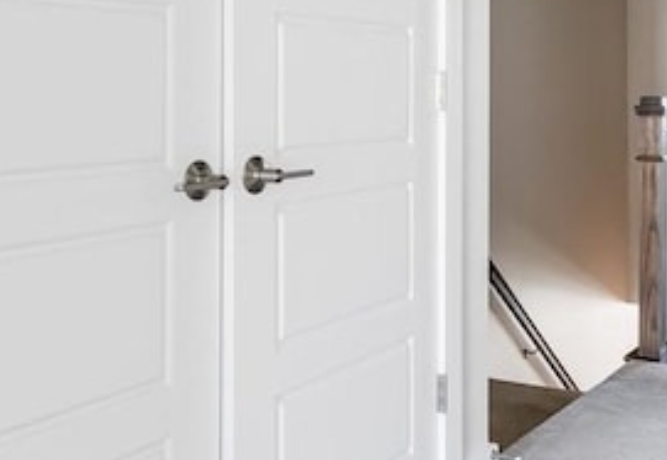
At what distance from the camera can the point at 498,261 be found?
5.29 metres

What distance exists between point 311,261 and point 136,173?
1.63ft

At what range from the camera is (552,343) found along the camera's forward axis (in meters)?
5.88

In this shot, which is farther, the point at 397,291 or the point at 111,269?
the point at 397,291

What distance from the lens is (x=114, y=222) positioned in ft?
5.34

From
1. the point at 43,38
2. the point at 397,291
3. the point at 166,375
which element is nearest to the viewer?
the point at 43,38

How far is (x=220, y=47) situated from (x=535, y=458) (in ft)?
5.78

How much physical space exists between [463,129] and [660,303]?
5.95 feet

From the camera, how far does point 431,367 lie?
2464 millimetres

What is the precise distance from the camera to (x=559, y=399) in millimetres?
5081

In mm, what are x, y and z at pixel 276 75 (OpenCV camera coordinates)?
(-105, -293, 1897)

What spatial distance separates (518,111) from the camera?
5391mm

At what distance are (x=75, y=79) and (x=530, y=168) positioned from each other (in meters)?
4.28

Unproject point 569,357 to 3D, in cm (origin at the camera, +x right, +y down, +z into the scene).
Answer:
(143, 77, 606)

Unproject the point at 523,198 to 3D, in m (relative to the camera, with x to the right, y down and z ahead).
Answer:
(1.05, -0.18, 5.49)

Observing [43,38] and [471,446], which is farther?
[471,446]

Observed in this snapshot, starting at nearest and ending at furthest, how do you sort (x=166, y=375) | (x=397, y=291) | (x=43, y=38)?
(x=43, y=38) < (x=166, y=375) < (x=397, y=291)

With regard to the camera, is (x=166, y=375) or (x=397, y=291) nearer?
(x=166, y=375)

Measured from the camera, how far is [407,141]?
2304 millimetres

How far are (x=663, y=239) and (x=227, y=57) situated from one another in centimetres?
264

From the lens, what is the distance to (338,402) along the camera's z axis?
2.15 m

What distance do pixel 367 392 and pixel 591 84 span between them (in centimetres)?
450

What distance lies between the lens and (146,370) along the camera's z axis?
1.71m
